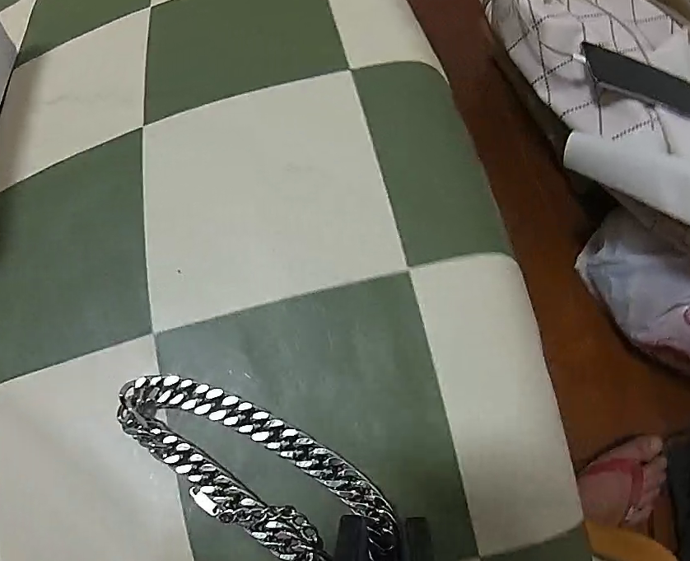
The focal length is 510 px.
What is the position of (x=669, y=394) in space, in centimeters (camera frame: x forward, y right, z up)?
(51.9, 39.7, -12.0)

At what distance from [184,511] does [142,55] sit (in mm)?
172

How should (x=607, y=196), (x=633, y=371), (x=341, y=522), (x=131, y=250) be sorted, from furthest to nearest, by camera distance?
(x=607, y=196), (x=633, y=371), (x=131, y=250), (x=341, y=522)

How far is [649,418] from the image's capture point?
51.1 cm

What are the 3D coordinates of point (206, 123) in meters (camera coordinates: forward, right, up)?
(0.164, -0.047, 0.055)

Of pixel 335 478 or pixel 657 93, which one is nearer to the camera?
pixel 335 478

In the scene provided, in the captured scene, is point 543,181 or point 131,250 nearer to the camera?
point 131,250

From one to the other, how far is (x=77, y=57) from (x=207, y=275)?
138 mm

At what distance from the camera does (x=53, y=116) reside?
17.7 cm

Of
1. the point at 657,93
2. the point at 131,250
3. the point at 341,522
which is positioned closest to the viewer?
the point at 341,522

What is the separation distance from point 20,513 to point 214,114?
5.64 inches

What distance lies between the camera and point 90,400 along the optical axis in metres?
0.133

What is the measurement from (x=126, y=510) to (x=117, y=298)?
0.204 feet

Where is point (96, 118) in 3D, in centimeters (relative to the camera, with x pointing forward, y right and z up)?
(17.3, -9.4, 6.7)

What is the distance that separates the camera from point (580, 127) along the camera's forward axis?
1.574 ft

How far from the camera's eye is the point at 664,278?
45.7 centimetres

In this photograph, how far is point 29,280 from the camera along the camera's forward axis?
15.0 cm

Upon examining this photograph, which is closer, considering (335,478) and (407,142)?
(335,478)

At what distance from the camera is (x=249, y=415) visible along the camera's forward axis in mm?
127

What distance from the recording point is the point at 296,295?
0.139 metres

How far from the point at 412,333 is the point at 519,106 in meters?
0.668

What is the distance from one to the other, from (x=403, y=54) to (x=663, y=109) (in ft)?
1.388

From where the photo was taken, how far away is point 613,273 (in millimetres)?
513
